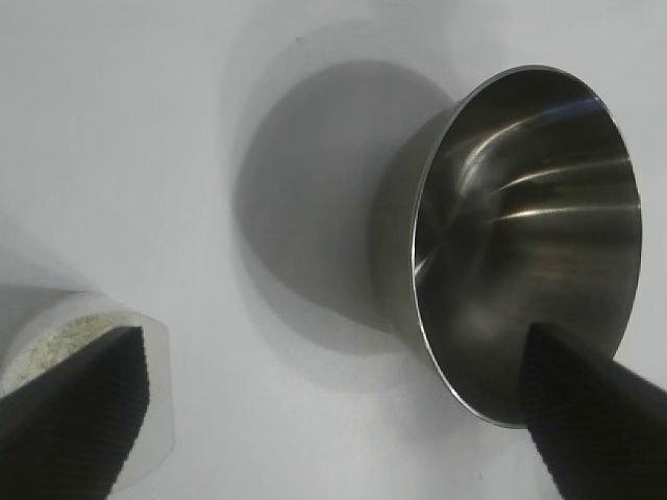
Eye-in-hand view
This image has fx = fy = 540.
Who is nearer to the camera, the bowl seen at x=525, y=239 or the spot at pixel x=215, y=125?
The spot at pixel x=215, y=125

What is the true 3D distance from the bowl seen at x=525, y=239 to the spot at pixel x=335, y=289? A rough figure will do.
14 centimetres

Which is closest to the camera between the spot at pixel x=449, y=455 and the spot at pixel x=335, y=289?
The spot at pixel x=335, y=289

